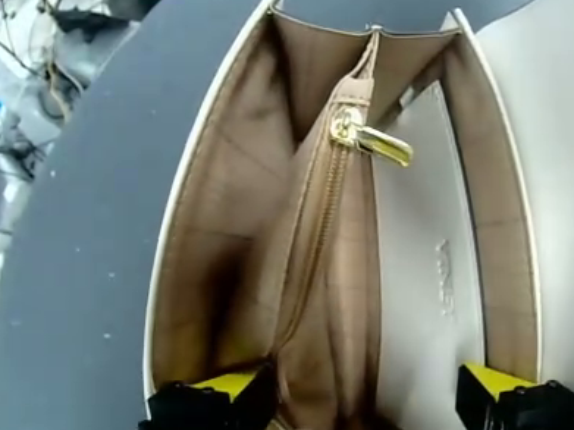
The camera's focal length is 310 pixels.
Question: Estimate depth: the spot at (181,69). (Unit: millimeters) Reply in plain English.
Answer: The spot at (181,69) is at a depth of 208mm.

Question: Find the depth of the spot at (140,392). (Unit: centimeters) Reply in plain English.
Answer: Measured from the camera, the spot at (140,392) is 16.4cm away.

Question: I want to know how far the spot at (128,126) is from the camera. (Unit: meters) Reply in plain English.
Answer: The spot at (128,126) sits 0.199m from the camera.

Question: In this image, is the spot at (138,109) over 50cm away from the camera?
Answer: no

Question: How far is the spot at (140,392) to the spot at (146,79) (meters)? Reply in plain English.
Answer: The segment joining the spot at (140,392) and the spot at (146,79) has a length of 0.215m.

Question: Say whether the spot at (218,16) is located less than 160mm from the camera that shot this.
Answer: no

